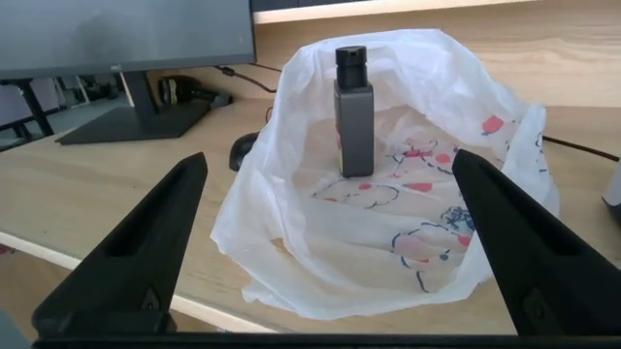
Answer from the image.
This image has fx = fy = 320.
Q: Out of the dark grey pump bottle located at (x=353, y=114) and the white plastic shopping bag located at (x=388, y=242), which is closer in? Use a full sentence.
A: In the depth comparison of the dark grey pump bottle located at (x=353, y=114) and the white plastic shopping bag located at (x=388, y=242), the closer one is the white plastic shopping bag.
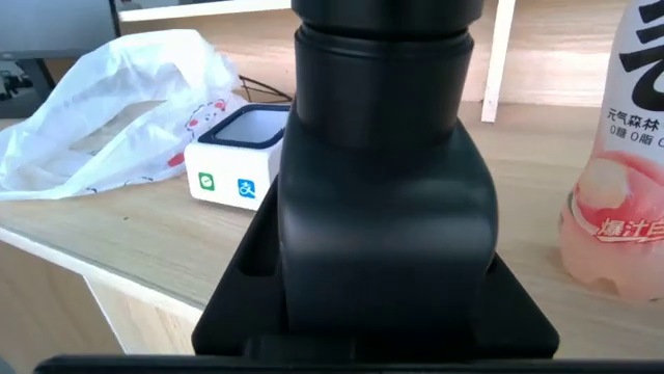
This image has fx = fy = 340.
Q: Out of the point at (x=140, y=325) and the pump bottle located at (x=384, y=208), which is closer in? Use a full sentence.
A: In the depth comparison of the point at (x=140, y=325) and the pump bottle located at (x=384, y=208), the closer one is the pump bottle located at (x=384, y=208).
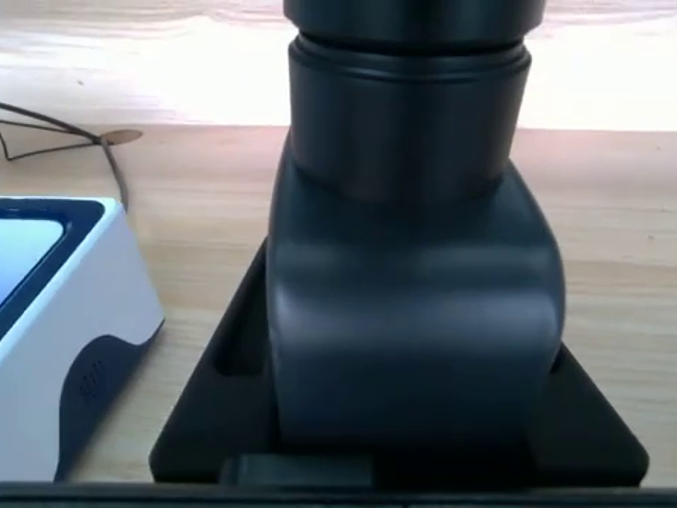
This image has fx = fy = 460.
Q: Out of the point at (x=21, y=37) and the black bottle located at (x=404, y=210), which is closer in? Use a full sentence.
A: In the depth comparison of the point at (x=21, y=37) and the black bottle located at (x=404, y=210), the closer one is the black bottle located at (x=404, y=210).
